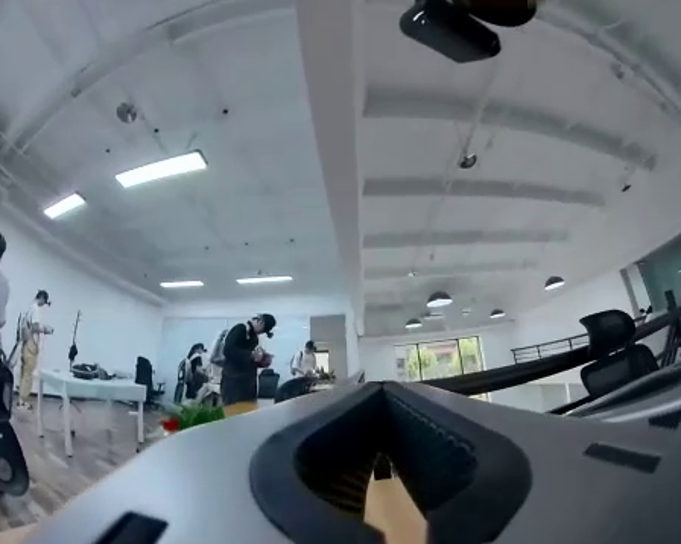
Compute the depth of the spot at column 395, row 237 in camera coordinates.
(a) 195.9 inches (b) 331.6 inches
a
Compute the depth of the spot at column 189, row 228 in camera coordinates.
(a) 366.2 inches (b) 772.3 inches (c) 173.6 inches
c
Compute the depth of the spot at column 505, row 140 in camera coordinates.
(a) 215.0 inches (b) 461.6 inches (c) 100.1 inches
c
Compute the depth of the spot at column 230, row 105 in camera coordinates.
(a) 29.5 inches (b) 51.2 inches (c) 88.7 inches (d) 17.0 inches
c
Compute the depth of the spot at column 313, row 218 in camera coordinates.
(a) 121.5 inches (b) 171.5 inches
b
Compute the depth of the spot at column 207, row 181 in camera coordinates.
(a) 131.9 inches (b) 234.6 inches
a
